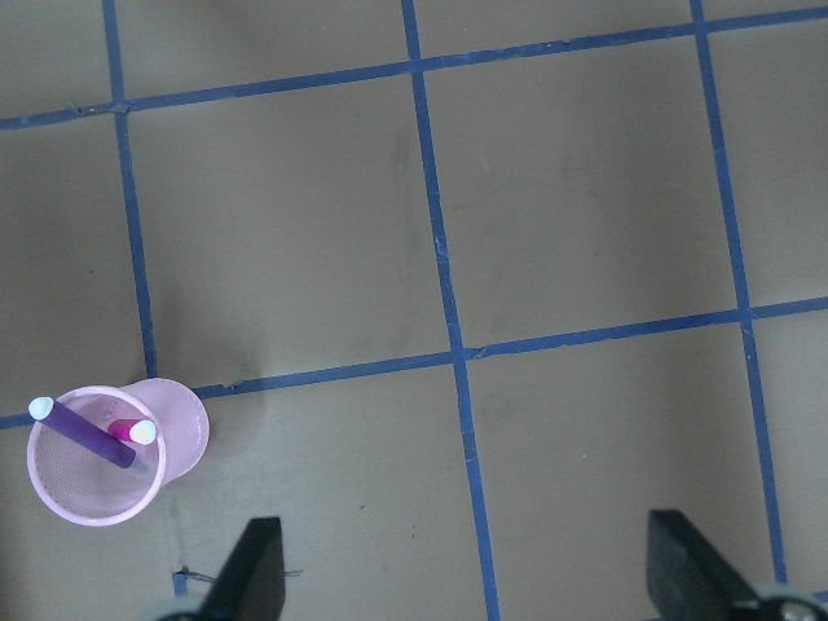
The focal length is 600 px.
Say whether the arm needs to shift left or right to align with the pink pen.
left

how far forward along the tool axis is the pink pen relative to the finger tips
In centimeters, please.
20.7 centimetres

